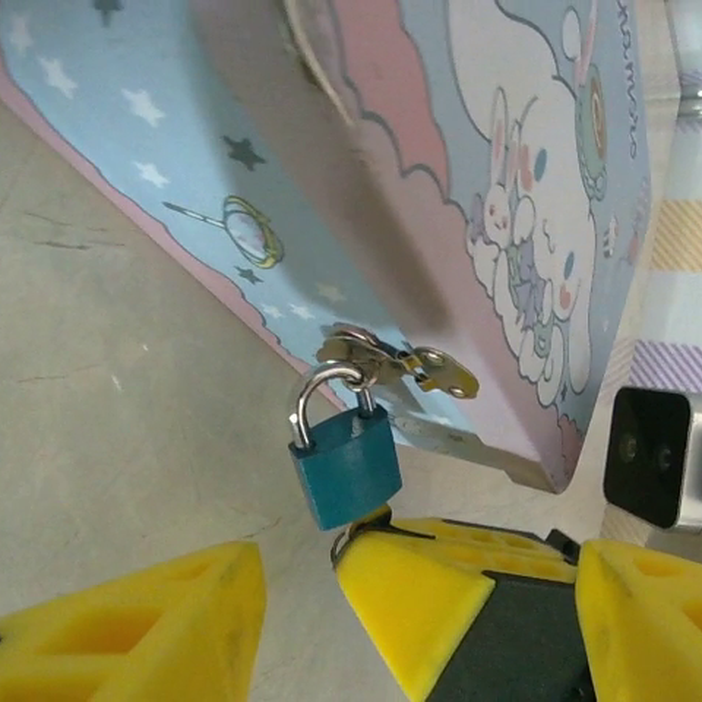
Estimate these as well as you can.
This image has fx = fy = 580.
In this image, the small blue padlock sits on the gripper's left.
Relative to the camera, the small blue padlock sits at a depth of 13 cm.
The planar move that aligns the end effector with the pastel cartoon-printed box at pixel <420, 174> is 0 cm right and 6 cm up.
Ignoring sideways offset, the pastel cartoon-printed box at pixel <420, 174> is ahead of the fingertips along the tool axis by 3 cm.
